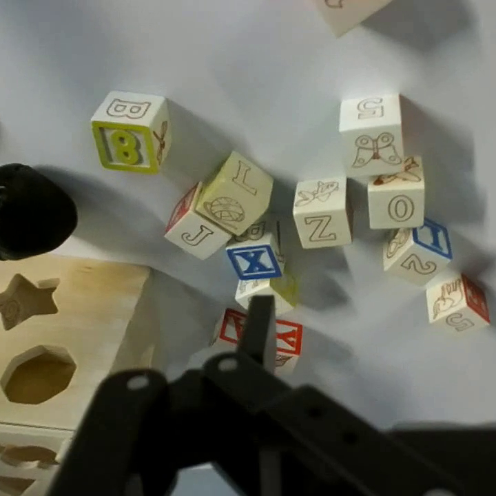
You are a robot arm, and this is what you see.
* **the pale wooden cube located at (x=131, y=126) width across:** 4.2 centimetres
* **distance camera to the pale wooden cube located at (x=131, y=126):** 25.2 centimetres
